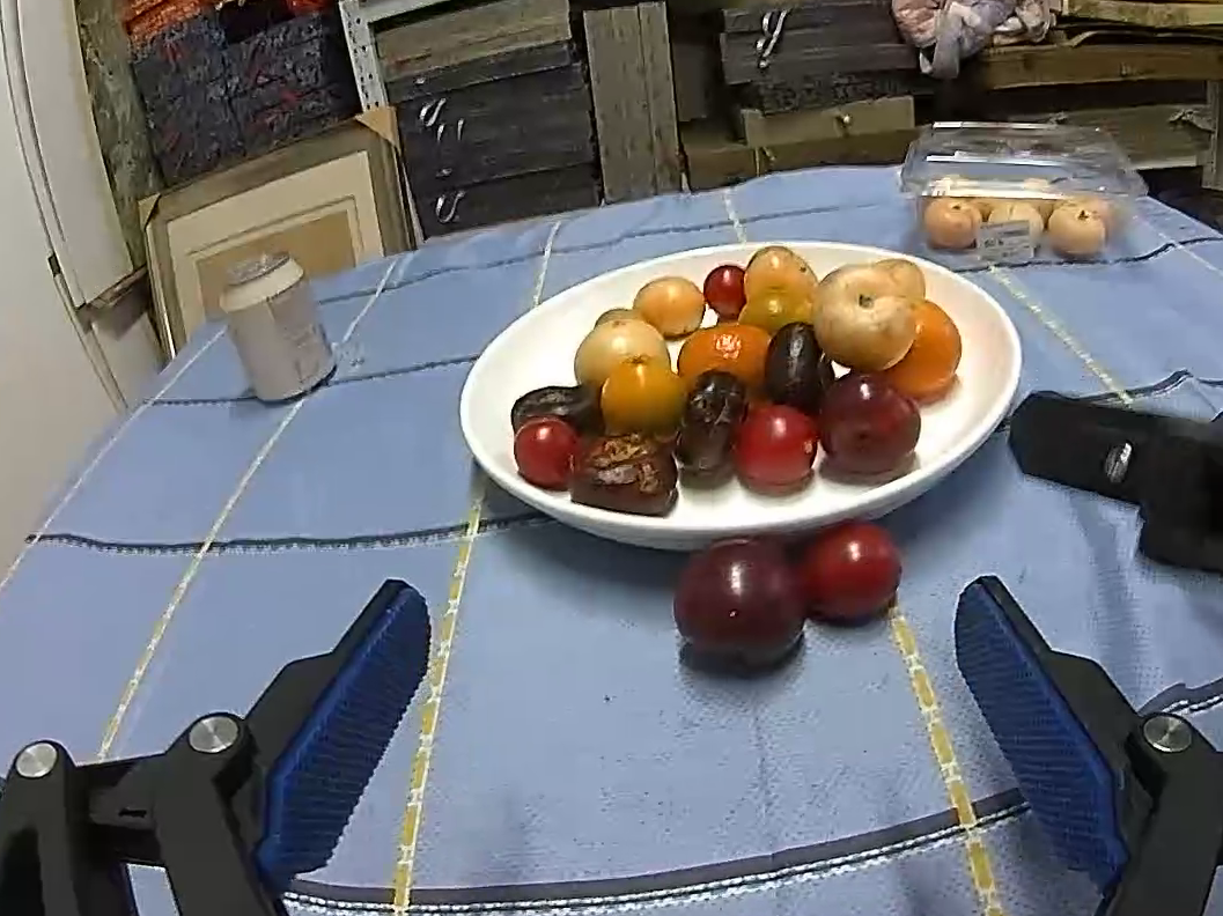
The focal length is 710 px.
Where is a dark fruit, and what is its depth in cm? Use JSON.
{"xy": [738, 607], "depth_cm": 19.8}
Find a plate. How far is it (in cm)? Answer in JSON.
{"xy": [532, 352], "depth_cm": 37.6}
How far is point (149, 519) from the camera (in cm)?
32.0
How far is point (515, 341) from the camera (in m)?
0.372
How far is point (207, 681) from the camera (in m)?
0.224
